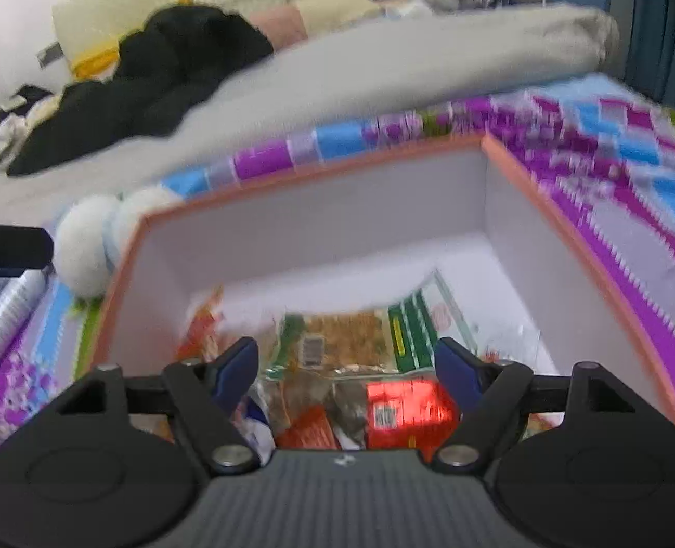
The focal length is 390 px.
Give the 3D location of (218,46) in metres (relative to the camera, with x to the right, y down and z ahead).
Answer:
(-0.268, -0.498, 0.716)

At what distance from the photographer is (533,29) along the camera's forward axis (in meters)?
0.623

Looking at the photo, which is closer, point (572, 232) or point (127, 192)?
point (572, 232)

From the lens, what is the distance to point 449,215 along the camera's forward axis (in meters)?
0.375

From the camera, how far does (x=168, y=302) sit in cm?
36.2

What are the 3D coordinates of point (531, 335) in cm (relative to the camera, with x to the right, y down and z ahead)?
(16.7, 5.5, 30.2)

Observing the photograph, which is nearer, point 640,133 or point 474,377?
point 474,377

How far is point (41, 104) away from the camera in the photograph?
134.2 centimetres

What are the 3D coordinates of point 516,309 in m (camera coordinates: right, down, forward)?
(0.162, 0.034, 0.324)

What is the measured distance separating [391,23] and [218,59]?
1.361ft

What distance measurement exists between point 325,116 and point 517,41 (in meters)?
0.445

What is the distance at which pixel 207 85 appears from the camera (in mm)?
723

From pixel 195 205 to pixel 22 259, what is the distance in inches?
8.80

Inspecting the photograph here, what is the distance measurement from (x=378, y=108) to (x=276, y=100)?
175 mm

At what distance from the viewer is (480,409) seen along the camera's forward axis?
2.80 inches

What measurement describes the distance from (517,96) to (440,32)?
309mm

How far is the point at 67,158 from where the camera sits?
2.072ft

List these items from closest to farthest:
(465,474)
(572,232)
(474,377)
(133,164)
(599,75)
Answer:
1. (465,474)
2. (474,377)
3. (572,232)
4. (133,164)
5. (599,75)

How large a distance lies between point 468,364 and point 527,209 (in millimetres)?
219

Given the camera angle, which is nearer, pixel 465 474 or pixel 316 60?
pixel 465 474

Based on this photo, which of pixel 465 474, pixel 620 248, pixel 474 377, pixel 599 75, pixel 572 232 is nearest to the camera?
pixel 465 474

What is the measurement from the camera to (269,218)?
1.170 feet

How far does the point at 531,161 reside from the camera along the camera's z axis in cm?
43.7
